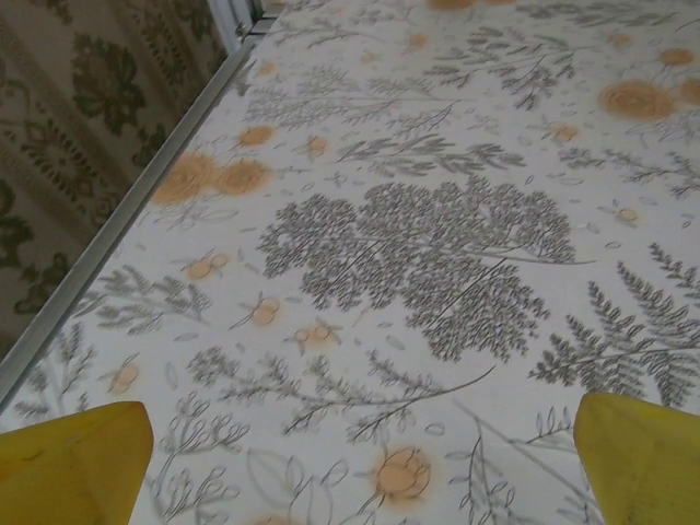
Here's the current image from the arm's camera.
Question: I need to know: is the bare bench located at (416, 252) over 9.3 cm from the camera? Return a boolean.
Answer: True

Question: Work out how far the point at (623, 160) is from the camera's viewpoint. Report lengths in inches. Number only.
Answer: 9.0

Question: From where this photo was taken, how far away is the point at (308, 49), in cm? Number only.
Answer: 34.1

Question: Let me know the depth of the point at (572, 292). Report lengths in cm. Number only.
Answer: 18.7

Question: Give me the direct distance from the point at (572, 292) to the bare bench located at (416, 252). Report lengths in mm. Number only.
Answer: 73

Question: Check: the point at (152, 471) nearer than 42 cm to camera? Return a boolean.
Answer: True

